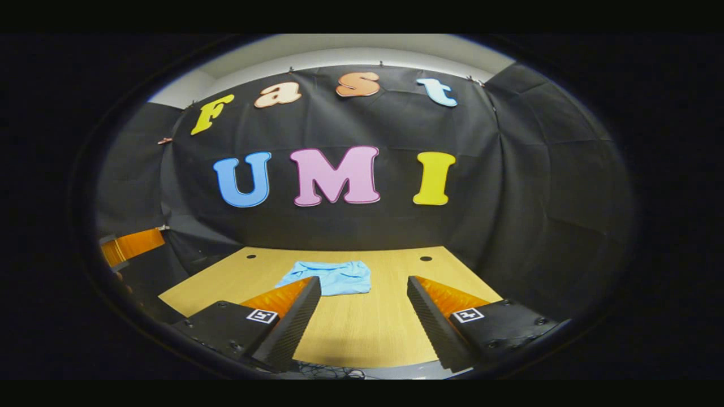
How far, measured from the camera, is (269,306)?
8.1cm

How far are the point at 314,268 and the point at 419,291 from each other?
614 millimetres

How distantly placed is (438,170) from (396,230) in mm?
363

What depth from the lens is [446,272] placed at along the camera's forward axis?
0.584m

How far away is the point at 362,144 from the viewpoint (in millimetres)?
605

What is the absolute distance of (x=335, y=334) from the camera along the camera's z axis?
317 millimetres

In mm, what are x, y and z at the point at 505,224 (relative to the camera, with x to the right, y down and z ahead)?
(701, 42, 594)

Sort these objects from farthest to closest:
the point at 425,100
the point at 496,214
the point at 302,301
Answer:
1. the point at 496,214
2. the point at 425,100
3. the point at 302,301

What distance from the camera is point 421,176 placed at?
26.30 inches

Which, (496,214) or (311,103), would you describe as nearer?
(311,103)

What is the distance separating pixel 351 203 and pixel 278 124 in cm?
51.9

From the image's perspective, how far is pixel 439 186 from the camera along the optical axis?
687 mm

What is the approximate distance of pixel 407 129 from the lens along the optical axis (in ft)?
1.886

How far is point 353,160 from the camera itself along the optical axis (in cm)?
63.2

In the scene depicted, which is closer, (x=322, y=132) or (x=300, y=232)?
(x=322, y=132)

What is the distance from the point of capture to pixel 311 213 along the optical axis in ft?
2.409

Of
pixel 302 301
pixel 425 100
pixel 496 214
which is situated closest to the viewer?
pixel 302 301

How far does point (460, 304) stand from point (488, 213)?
84.1 centimetres

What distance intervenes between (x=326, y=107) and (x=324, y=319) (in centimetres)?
82.4

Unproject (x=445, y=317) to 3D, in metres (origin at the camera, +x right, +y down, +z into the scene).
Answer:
(0.048, 0.066, 0.071)

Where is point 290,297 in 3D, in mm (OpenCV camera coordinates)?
(-52, 65, 101)

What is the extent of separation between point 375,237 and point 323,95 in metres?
0.770

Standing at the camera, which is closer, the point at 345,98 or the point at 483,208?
the point at 345,98
